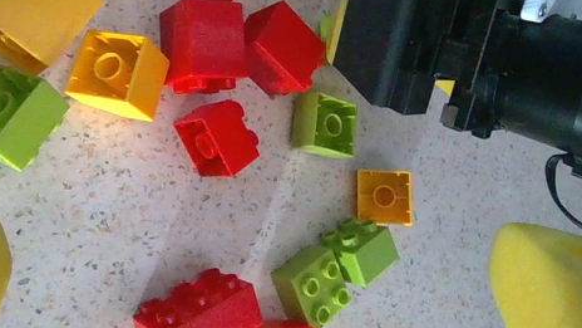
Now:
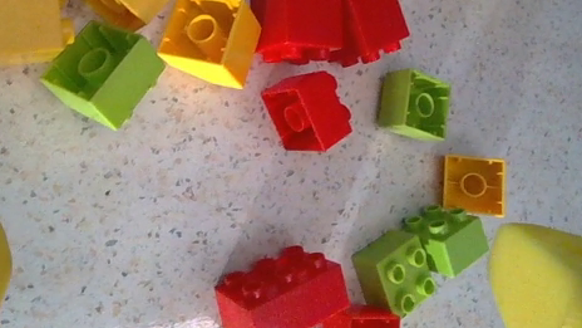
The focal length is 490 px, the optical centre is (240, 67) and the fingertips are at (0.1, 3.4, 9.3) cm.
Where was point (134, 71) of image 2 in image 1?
[36, 112]
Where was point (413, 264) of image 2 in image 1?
[327, 277]
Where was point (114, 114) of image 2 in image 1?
[17, 155]
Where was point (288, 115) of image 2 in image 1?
[199, 143]
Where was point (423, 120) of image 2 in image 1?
[332, 139]
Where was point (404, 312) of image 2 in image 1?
[320, 323]
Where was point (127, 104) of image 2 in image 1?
[31, 145]
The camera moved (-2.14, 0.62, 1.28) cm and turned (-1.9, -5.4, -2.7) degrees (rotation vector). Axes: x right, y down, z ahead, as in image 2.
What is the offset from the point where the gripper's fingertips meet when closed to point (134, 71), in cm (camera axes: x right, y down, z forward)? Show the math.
Match in image 1: (36, 112)
Lens distortion: small
Without the rotation = (36, 112) rotated by (1.9, 5.4, 2.7) degrees = (87, 86)
Parallax in x = 87 − 134 = -47 px
Pixels from centre = 87 − 240 = -153 px
Depth = (focal length × move right − pixels from centre × move ahead) ÷ parallax = (490 × (-2.14) − (-153) × 1.28) ÷ (-47) = (-1048.6 − (-195.84)) ÷ (-47) = -852.76 ÷ (-47) = 18.1 cm
Right of the camera = (x − centre x) × depth ÷ focal length = (134 − 240) × 18.1 ÷ 490 = -3.9 cm
Down from the camera = (y − centre y) × depth ÷ focal length = (71 − 67) × 18.1 ÷ 490 = 0.1 cm
Offset = (right, down, depth) − fingertips = (-3.9, 0.1, 18.1) − (0.1, 3.4, 9.3) = (-4.0, -3.3, 8.8) cm
Between the fingers? no
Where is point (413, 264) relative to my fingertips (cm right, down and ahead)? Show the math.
Match in image 1: (327, 277)
Lens distortion: small
Without the rotation = (327, 277) rotated by (1.9, 5.4, 2.7) degrees = (364, 267)
Parallax in x = 364 − 413 = -49 px
Pixels from centre = 364 − 240 = 124 px
Depth = (focal length × move right − pixels from centre × move ahead) ÷ parallax = (490 × (-2.14) − 124 × 1.28) ÷ (-49) = (-1048.6 − 158.72) ÷ (-49) = -1207.32 ÷ (-49) = 24.6 cm
Right of the camera = (x − centre x) × depth ÷ focal length = (413 − 240) × 24.6 ÷ 490 = 8.7 cm
Down from the camera = (y − centre y) × depth ÷ focal length = (264 − 67) × 24.6 ÷ 490 = 9.9 cm
Offset = (right, down, depth) − fingertips = (8.7, 9.9, 24.6) − (0.1, 3.4, 9.3) = (8.6, 6.5, 15.3) cm
Between the fingers? no
